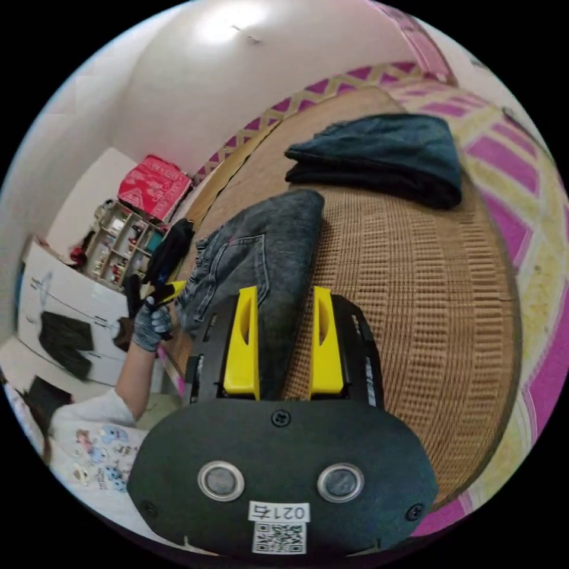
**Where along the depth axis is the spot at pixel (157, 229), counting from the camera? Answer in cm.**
203.9 cm

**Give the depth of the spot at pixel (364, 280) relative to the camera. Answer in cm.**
15.4 cm

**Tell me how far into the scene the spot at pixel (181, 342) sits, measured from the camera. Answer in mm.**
360 mm

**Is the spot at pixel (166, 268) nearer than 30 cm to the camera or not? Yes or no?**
no

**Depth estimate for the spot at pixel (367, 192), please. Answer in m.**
0.195 m

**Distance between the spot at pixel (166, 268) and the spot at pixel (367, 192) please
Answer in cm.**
77.3 cm

